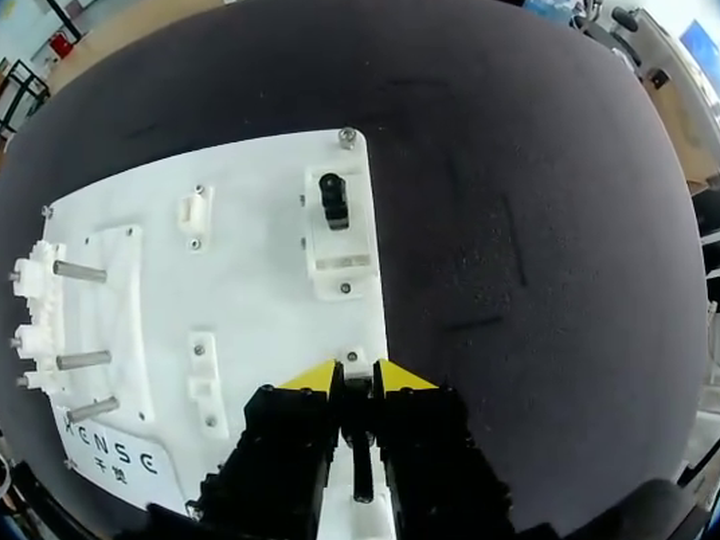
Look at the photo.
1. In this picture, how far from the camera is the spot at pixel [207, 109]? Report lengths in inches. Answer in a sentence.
Along the camera's viewing axis, the spot at pixel [207, 109] is 6.1 inches out.
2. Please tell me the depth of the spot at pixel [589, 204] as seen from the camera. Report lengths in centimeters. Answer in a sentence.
From the lens, the spot at pixel [589, 204] is about 15.2 centimeters away.
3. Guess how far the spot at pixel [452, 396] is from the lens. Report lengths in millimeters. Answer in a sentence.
The camera is separated from the spot at pixel [452, 396] by 80 millimeters.
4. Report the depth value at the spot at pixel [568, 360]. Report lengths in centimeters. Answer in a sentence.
The distance between the lens and the spot at pixel [568, 360] is 13.7 centimeters.
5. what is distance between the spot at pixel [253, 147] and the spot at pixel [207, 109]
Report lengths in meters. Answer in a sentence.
The distance of the spot at pixel [253, 147] from the spot at pixel [207, 109] is about 0.064 meters.
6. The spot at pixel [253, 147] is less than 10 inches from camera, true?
yes
